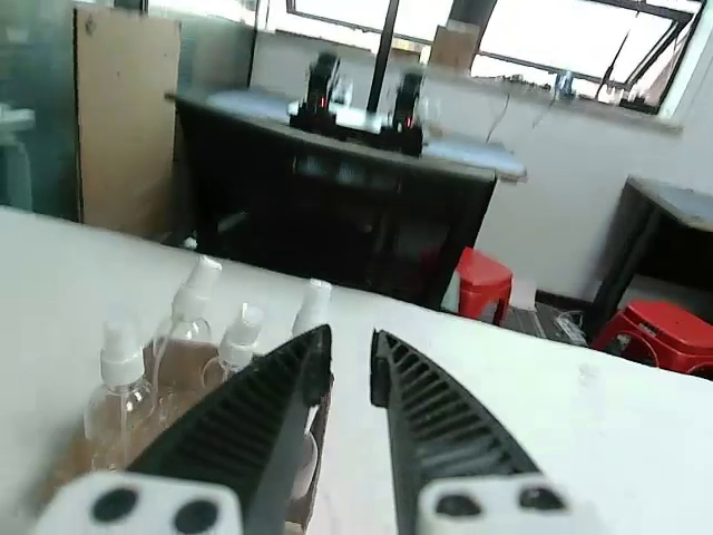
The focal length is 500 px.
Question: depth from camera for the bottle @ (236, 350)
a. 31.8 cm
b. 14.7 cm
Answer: a

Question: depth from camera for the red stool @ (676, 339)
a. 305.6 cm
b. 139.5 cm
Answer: b

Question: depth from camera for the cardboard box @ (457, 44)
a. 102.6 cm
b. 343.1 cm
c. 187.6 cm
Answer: c

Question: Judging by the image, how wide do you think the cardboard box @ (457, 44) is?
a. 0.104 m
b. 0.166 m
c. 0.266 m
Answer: b

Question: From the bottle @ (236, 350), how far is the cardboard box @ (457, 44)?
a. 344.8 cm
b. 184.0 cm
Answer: b

